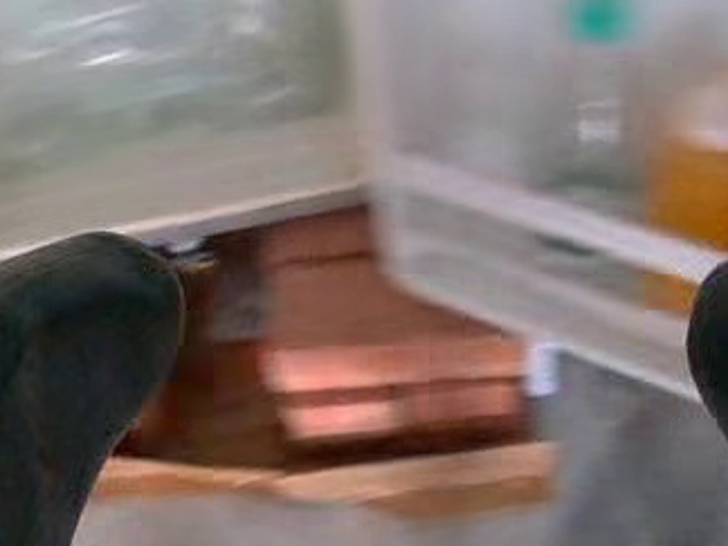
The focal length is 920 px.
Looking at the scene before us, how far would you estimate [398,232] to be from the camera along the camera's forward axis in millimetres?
647

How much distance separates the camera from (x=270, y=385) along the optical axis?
1.015 m

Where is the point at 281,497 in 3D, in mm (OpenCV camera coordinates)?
(-83, 227, 940)

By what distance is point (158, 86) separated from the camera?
82.8 cm

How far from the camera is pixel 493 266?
630 mm

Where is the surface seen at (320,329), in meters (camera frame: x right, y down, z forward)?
(-0.039, 0.050, 0.824)

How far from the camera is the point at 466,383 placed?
2.806 feet

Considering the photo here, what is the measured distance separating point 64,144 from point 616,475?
63.4cm

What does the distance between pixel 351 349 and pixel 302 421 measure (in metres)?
0.107

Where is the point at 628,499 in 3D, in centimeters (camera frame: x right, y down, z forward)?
(26.2, 22.6, 92.4)

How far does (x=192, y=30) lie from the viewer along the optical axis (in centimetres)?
78.0

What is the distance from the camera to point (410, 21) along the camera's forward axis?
0.509 m

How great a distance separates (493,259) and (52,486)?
560 millimetres

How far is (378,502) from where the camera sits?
0.929 m

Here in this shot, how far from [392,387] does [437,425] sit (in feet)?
0.258

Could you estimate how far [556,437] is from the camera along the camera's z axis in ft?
3.174

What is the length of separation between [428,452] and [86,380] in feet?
2.753

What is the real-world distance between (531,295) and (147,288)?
1.812ft
